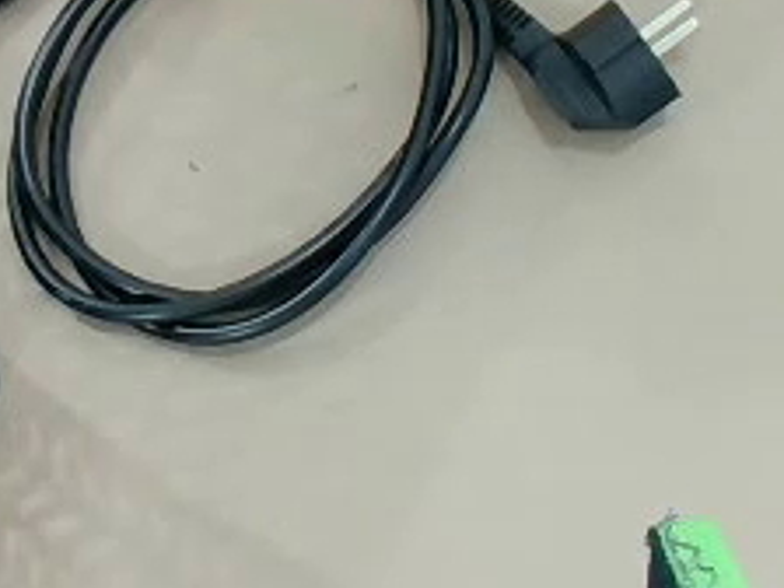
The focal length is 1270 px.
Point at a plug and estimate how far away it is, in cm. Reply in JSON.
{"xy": [600, 75], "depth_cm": 36.9}
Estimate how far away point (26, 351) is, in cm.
38.3
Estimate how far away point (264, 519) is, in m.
0.363
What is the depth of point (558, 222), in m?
0.384
